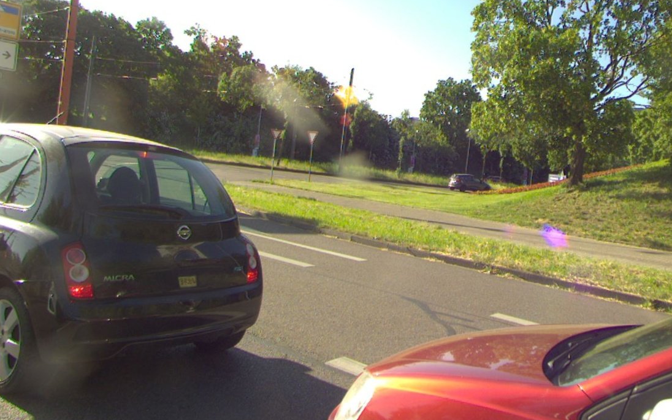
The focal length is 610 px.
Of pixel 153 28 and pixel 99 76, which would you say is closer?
pixel 99 76

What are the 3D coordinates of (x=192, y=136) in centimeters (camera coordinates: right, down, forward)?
(-1703, -867, 7659)

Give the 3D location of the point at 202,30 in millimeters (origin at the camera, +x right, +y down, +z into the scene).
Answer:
(-16401, -21669, 77742)

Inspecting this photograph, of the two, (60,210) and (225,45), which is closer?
(60,210)

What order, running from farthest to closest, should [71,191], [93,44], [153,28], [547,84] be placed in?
[153,28] → [93,44] → [547,84] → [71,191]

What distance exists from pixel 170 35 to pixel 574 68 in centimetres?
6529

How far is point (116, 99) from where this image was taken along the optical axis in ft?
223

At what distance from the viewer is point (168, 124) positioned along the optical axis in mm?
74021

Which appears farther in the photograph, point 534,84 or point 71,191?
point 534,84

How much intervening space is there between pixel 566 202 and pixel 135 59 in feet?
186

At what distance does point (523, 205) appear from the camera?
23636 millimetres

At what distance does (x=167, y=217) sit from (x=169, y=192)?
215 millimetres

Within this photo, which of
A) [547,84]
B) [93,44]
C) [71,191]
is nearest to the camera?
[71,191]

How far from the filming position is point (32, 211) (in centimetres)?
462

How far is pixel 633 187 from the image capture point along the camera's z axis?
837 inches

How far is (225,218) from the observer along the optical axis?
14.5ft

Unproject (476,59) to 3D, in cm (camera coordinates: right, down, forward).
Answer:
(520, -536, 2174)

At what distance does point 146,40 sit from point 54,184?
248ft

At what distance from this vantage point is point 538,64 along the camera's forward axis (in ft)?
61.3

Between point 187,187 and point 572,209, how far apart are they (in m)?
18.8

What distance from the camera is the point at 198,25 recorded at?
7786 centimetres

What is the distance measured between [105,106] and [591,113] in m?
60.4

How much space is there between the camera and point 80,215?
12.0 ft
